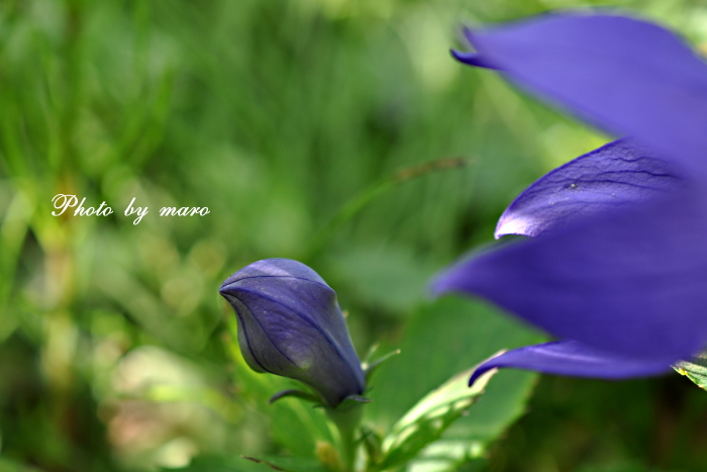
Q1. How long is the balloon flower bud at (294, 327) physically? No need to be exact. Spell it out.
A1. One inch.

